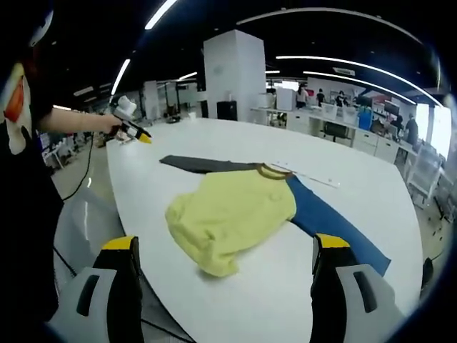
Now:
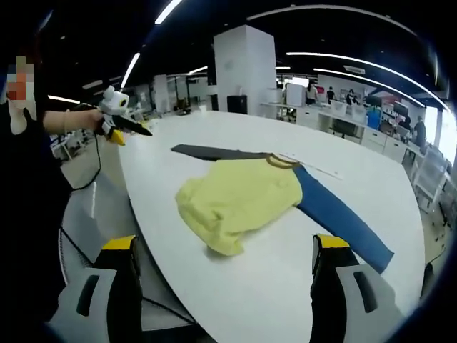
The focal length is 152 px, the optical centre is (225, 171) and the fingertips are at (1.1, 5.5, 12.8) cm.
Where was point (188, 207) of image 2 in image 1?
[179, 226]
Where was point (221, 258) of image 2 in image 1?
[214, 279]
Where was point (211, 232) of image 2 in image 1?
[202, 252]
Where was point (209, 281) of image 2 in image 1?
[204, 302]
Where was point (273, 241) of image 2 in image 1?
[267, 259]
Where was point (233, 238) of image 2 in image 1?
[227, 259]
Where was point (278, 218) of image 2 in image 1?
[272, 234]
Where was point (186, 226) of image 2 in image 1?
[177, 246]
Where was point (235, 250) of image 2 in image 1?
[228, 271]
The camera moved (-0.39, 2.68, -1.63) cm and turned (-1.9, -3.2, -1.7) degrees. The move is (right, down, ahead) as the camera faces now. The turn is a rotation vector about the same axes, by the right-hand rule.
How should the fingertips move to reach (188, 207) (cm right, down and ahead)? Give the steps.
Match in image 1: (179, 226)
Lens distortion: too large to triangulate
Estimated depth ≈ 34.2 cm
Right of the camera ≈ -8.6 cm
Down from the camera ≈ 8.4 cm
From the fingertips = (right, down, depth) - fingertips = (-8.6, 8.4, 34.2) - (1.1, 5.5, 12.8) = (-9.7, 2.9, 21.4) cm
Between the fingers? no
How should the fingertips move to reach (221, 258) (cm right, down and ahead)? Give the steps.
Match in image 1: (214, 279)
Lens distortion: too large to triangulate
Estimated depth ≈ 24.6 cm
Right of the camera ≈ -0.7 cm
Down from the camera ≈ 15.9 cm
From the fingertips = (right, down, depth) - fingertips = (-0.7, 15.9, 24.6) - (1.1, 5.5, 12.8) = (-1.8, 10.4, 11.8) cm
Between the fingers? no
